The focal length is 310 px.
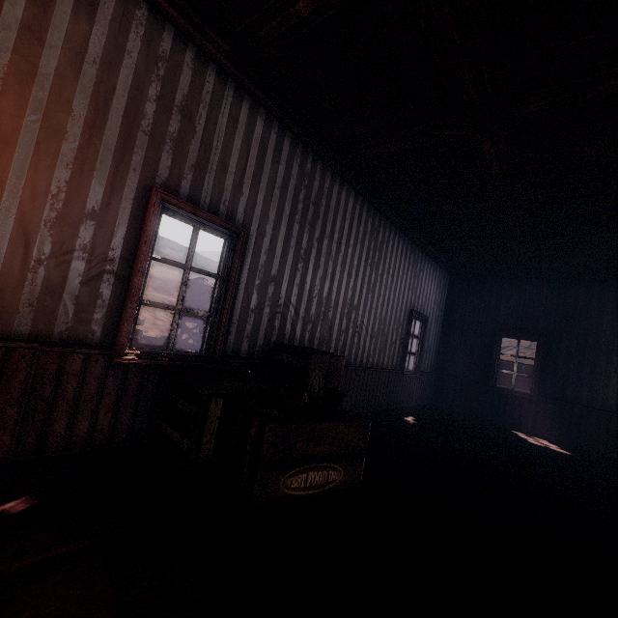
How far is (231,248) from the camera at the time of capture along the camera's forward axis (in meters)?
3.41

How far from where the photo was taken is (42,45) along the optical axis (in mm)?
2141

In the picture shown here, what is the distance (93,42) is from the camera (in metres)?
2.35

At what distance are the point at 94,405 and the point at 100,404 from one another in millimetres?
48

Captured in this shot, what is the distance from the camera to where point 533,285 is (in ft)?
25.8

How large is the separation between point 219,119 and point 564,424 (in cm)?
895

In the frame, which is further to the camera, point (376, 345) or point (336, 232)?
point (376, 345)

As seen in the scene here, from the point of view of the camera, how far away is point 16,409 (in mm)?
2188

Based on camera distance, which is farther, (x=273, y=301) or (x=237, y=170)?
(x=273, y=301)

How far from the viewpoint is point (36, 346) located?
2.23m

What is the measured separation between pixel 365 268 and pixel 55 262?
14.5 feet

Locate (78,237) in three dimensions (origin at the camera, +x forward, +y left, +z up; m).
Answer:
(2.39, 1.78, 0.56)

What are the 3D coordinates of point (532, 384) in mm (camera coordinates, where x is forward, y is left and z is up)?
(7512, -5434, -1843)

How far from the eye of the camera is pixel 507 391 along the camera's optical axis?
25.4 ft

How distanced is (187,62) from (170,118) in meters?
0.59

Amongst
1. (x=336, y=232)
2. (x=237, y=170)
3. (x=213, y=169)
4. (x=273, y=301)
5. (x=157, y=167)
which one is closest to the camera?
(x=157, y=167)

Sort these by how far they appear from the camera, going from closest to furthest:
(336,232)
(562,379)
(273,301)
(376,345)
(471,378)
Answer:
(273,301)
(336,232)
(376,345)
(562,379)
(471,378)

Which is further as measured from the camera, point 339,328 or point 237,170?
point 339,328

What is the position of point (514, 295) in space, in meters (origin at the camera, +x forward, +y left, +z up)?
(8.08, -5.36, 0.34)

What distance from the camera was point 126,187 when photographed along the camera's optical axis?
2613 mm

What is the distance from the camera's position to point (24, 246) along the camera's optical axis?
217 centimetres

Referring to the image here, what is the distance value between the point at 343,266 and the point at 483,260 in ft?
15.8

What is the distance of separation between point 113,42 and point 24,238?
5.60ft
